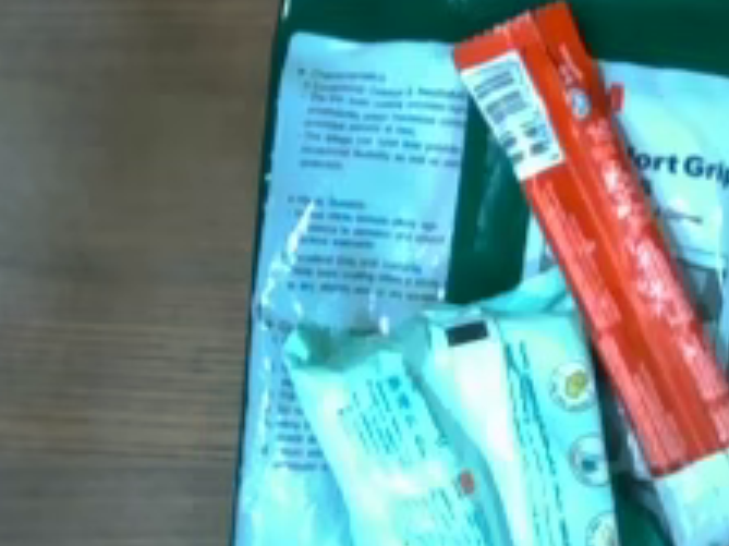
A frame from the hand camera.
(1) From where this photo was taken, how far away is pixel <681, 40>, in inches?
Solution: 11.0 in.
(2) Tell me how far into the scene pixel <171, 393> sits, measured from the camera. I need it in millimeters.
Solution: 302 mm.
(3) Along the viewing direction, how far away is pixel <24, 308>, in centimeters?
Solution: 30.4 cm.
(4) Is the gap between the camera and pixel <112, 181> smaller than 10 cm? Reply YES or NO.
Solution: NO.
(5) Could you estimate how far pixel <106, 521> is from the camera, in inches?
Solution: 11.9 in.
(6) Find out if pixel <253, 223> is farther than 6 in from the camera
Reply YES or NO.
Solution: YES.
